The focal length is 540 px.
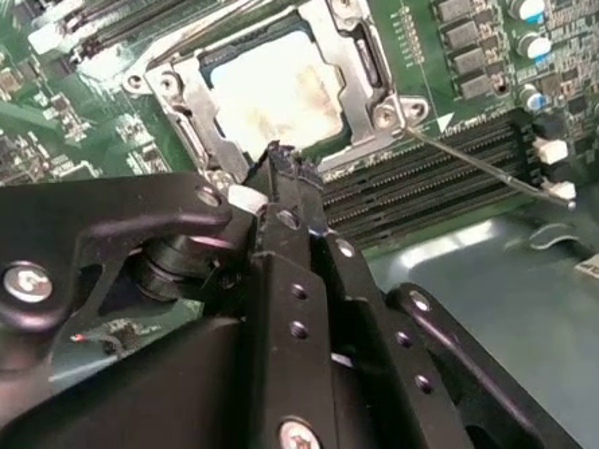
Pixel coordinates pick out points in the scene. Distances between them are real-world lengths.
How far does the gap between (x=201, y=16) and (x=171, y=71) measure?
0.073ft

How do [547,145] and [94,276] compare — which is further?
[547,145]

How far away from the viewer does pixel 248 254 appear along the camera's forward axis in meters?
0.109

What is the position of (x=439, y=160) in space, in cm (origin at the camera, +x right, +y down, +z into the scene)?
(5.7, -2.6, 22.4)

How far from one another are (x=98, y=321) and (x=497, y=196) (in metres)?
0.186

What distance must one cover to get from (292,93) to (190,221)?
108 millimetres

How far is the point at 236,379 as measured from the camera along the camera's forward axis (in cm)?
7.4

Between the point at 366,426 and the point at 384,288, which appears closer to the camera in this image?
the point at 366,426

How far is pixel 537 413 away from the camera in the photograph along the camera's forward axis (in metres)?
0.101

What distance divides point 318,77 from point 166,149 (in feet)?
0.224

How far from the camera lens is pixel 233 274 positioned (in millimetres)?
111

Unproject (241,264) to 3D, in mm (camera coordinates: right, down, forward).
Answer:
(-12, 8, 112)

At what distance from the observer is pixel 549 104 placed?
0.703ft

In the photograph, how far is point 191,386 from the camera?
7.1cm

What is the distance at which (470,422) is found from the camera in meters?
0.103

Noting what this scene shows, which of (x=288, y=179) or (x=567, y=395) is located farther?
(x=567, y=395)

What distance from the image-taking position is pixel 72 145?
8.30 inches

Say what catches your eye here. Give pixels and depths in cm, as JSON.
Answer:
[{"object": "silver cpu cover", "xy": [354, 24], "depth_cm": 19.0}]
